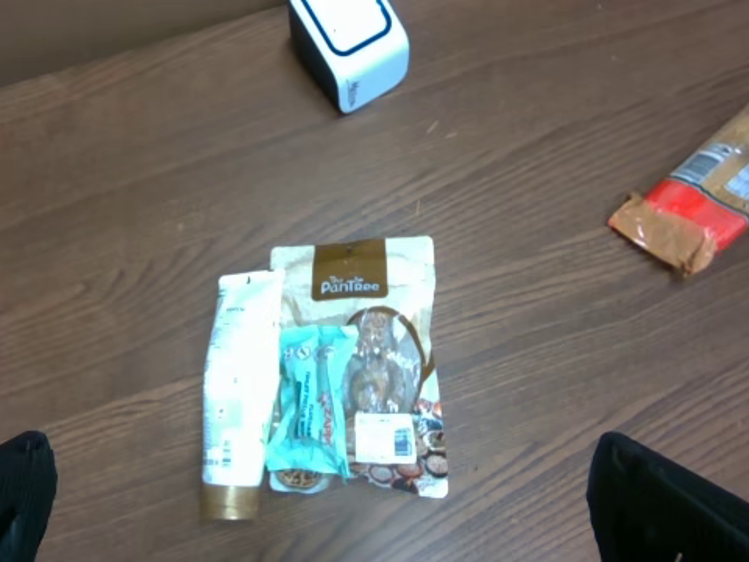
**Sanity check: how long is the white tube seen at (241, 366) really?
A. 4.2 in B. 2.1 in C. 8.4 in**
C. 8.4 in

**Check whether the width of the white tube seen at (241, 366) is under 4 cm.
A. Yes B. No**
B. No

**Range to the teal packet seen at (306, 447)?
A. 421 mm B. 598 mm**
A. 421 mm

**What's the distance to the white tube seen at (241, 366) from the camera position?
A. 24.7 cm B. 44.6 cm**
B. 44.6 cm

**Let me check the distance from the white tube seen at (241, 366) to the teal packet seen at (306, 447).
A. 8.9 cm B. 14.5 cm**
A. 8.9 cm

